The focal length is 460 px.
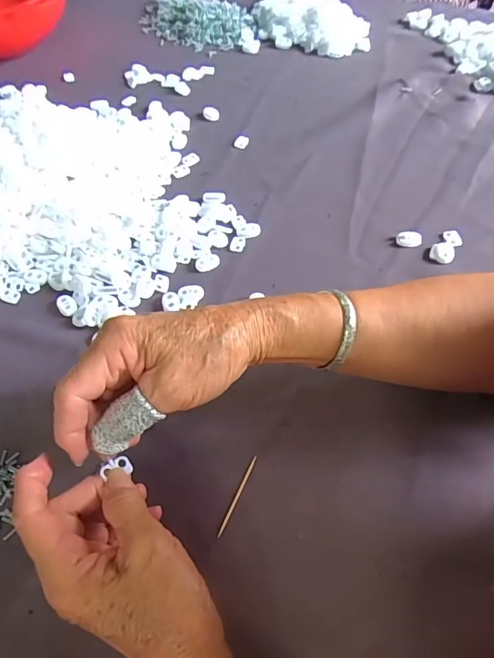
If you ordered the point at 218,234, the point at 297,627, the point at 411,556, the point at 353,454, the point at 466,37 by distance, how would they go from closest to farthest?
the point at 297,627, the point at 411,556, the point at 353,454, the point at 218,234, the point at 466,37

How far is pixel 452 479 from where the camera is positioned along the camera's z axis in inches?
12.15

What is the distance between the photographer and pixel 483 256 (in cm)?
45.0

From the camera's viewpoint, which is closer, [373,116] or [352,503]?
[352,503]

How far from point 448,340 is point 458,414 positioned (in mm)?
70

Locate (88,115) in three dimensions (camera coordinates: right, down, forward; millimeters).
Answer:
(-193, -249, 592)

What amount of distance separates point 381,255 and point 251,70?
0.366m

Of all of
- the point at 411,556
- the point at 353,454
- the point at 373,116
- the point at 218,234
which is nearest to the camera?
the point at 411,556

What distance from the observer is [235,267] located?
442 millimetres

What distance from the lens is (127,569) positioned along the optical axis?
0.677 ft

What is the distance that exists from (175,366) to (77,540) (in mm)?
107

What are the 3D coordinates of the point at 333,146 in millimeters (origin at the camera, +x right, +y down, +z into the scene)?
(94, -197, 562)

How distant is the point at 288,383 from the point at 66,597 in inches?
7.99

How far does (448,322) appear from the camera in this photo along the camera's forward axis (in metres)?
0.302

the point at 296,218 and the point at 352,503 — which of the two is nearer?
the point at 352,503

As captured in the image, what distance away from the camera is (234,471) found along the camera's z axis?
31.1cm

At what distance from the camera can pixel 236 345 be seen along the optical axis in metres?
0.267

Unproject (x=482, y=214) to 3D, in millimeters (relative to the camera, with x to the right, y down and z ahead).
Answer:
(225, -104, 480)

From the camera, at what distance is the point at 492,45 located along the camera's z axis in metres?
0.669

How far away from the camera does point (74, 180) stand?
0.488 meters

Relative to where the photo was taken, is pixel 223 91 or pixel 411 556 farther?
pixel 223 91

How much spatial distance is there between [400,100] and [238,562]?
568 millimetres

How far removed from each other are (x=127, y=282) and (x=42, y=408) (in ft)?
0.451
